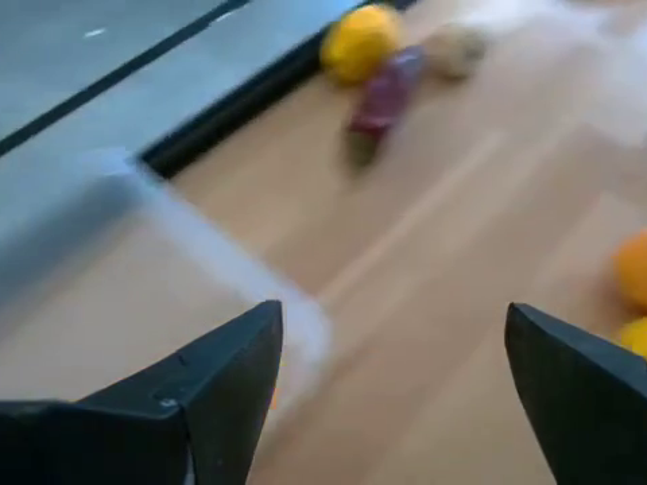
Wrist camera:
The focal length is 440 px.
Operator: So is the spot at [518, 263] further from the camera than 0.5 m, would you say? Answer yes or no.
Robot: No
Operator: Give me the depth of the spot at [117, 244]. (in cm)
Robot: 30.7 cm
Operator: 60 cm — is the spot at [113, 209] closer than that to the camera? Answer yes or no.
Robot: Yes
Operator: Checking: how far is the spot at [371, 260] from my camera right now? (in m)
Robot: 0.292 m
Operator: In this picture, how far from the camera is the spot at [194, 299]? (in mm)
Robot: 285 mm
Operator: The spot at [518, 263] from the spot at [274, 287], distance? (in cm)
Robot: 16.3 cm
